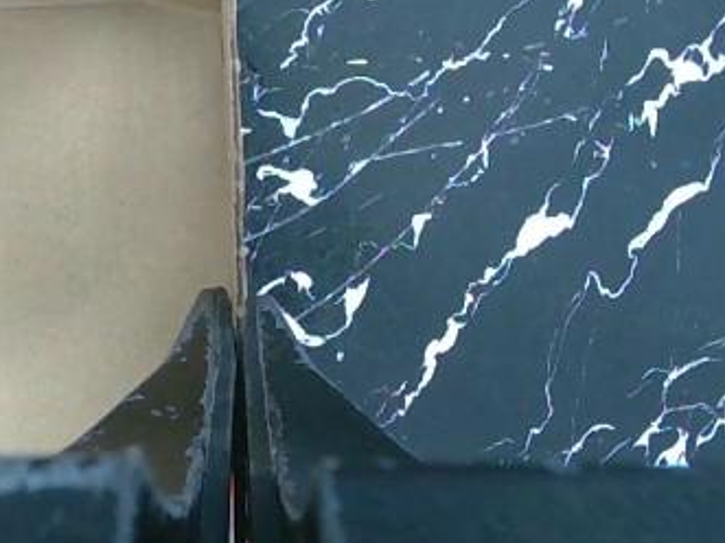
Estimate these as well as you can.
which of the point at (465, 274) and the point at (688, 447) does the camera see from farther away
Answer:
The point at (688, 447)
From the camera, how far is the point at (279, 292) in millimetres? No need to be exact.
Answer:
263 millimeters
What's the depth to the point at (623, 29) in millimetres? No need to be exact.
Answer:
330 millimeters
